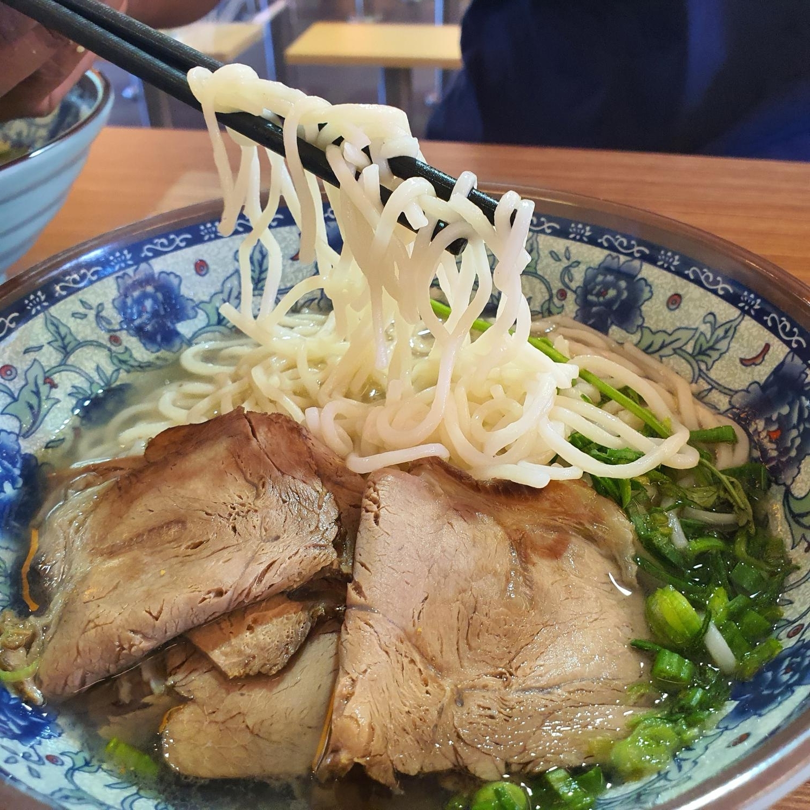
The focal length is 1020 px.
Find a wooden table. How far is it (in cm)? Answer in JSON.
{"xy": [380, 51], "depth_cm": 289.6}
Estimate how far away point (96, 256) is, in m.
1.298
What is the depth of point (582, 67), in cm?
195.3
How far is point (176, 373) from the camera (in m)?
1.363
